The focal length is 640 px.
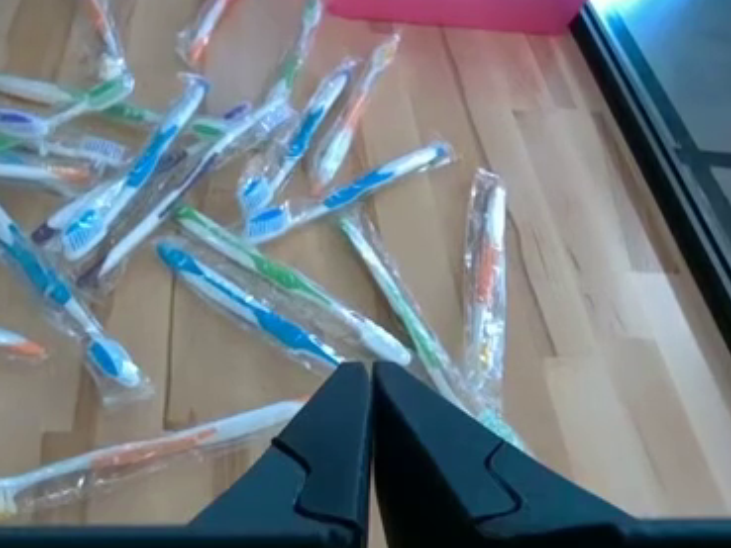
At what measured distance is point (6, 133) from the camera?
37.6 cm

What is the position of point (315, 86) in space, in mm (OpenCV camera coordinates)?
(-39, -145, 498)

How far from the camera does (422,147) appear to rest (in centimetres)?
48.5

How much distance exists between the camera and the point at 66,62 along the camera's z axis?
451mm

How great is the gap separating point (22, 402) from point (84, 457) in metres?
0.045

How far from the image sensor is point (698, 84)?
2.325 metres

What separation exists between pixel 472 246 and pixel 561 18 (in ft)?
0.973

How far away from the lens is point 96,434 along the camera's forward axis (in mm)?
304

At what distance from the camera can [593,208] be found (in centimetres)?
48.9

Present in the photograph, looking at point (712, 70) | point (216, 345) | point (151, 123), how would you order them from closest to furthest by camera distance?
point (216, 345) → point (151, 123) → point (712, 70)

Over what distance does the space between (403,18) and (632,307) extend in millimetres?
317

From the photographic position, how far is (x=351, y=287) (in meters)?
0.391

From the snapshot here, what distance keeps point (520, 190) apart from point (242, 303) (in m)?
0.233

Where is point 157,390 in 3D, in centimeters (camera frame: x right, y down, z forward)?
(-10.8, 6.0, 32.5)

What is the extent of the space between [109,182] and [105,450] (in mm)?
159

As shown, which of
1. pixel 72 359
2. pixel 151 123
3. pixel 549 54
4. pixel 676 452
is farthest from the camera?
pixel 549 54

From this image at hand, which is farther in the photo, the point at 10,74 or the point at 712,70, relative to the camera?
the point at 712,70

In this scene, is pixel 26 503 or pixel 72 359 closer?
pixel 26 503

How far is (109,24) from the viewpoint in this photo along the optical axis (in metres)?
0.479

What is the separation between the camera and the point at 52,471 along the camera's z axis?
11.25 inches

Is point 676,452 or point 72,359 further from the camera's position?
point 676,452

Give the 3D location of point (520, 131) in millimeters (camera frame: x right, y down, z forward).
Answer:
(122, -113, 524)

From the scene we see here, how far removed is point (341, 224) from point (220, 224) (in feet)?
0.251
